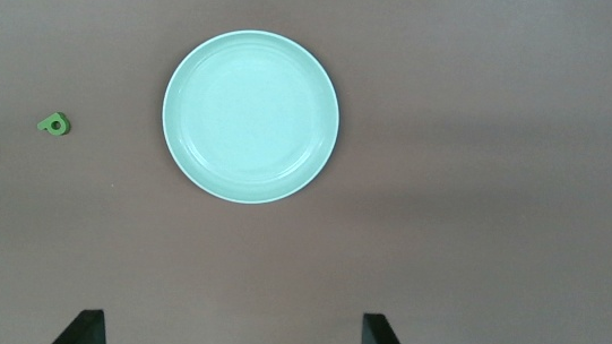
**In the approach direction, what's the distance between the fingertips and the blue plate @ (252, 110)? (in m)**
0.36

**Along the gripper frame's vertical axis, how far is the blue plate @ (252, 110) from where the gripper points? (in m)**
up by 0.08

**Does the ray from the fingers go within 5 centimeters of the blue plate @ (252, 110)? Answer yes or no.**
No.

